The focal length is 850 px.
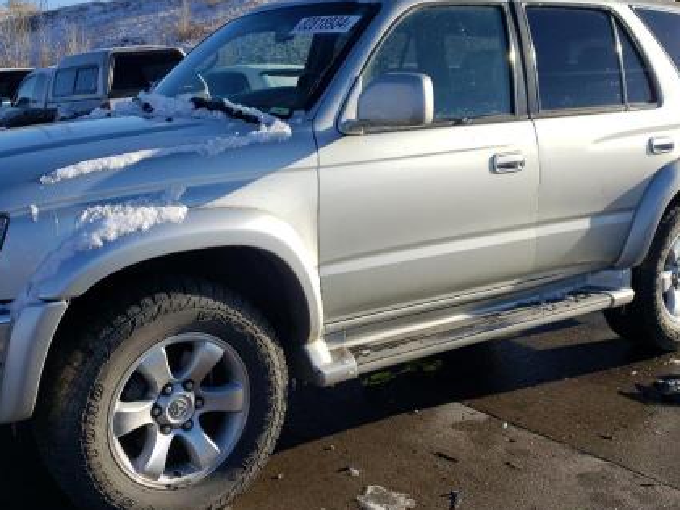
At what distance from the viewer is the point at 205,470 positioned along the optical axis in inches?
123

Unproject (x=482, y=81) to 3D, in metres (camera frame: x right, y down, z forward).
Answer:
(0.66, -0.81, 3.98)

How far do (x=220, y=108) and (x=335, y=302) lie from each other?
0.96 m

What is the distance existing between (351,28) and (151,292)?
151cm

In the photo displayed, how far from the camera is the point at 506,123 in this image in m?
3.96

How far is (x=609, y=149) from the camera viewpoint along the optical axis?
4.37 meters

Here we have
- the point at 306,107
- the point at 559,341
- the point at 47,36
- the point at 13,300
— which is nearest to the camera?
the point at 13,300

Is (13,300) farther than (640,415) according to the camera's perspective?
No

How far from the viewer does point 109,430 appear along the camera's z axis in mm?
2866

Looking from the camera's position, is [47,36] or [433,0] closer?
[433,0]

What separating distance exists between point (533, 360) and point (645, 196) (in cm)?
114

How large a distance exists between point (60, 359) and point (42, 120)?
27.1ft

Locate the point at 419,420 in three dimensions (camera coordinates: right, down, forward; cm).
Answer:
(38, 80, 413)

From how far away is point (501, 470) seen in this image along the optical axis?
3626 mm

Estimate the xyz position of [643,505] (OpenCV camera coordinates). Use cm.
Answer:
(117, 97, 336)

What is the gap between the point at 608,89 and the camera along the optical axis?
4506 millimetres

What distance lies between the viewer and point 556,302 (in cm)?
430

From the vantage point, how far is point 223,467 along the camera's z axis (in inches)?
125

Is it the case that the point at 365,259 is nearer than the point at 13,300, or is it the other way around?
the point at 13,300

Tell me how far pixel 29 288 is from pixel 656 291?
11.6 ft

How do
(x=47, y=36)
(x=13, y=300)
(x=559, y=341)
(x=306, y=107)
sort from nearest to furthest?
(x=13, y=300) < (x=306, y=107) < (x=559, y=341) < (x=47, y=36)

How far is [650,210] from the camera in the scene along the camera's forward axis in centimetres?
458

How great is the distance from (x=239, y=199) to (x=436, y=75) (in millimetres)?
1276
